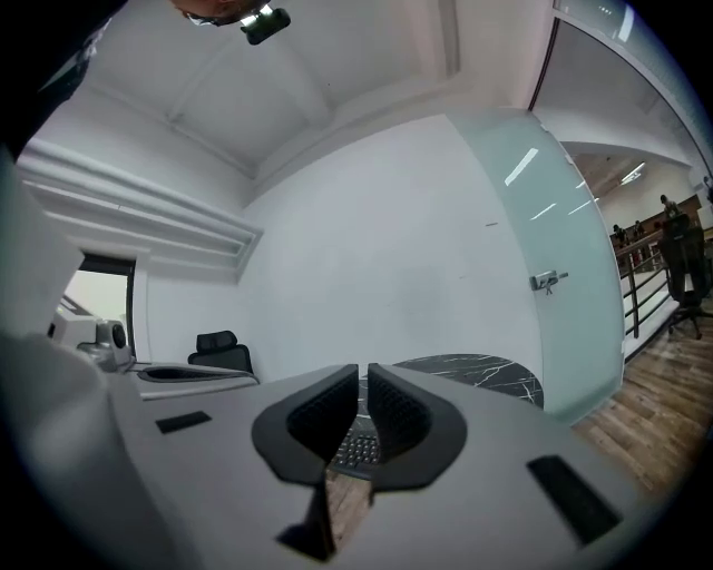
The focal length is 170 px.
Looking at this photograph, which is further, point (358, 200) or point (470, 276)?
point (358, 200)

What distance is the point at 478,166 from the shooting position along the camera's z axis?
868 millimetres

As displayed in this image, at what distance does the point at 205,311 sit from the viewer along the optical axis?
1264 millimetres

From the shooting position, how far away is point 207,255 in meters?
1.390

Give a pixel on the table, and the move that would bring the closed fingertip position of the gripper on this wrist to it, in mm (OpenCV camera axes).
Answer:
[479, 373], offset (499, 318, 453)

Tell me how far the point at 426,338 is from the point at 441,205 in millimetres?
845

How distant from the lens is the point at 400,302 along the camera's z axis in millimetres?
1019

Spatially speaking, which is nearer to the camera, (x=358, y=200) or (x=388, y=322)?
(x=388, y=322)

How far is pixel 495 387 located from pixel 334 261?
3.720 ft

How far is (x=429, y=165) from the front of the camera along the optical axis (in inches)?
39.29

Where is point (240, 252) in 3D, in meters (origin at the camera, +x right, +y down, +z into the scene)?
(-1.349, -0.356, 1.642)

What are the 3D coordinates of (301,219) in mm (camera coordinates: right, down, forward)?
(-504, -550, 1350)

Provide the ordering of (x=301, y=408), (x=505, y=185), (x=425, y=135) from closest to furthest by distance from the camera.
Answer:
(x=301, y=408), (x=505, y=185), (x=425, y=135)

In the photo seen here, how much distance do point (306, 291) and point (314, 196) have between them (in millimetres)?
812

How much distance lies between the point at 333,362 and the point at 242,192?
2.301m

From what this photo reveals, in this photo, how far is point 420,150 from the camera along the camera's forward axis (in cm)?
102.4

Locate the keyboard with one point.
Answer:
(357, 449)

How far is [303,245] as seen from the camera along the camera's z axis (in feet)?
4.313

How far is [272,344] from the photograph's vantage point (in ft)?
4.460
